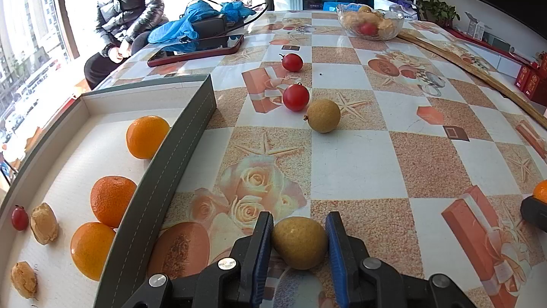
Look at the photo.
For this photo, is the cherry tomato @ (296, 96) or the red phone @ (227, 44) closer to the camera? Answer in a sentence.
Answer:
I'd say the cherry tomato.
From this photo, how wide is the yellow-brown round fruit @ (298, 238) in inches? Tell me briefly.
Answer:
Around 0.9 inches, I'd say.
